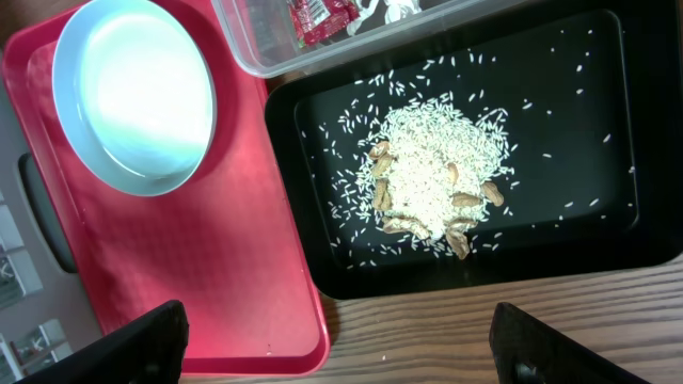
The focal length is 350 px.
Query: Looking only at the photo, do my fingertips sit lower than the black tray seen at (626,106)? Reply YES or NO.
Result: YES.
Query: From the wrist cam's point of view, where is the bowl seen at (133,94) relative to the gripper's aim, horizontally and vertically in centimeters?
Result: You'd go 20.6cm left and 1.7cm up.
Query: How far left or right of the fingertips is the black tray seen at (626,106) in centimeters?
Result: Just about 20.5cm right.
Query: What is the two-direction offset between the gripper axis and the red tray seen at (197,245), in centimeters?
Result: It's 15.3cm left and 13.7cm down in the gripper's frame.
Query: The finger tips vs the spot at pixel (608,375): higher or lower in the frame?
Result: The finger tips are higher in the frame.
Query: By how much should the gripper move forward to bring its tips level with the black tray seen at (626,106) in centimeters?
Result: 17.7cm in the pointing direction.
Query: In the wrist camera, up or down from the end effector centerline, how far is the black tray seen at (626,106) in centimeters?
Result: Jog 2.5cm up.
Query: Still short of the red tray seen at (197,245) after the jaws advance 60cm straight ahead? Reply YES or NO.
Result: NO
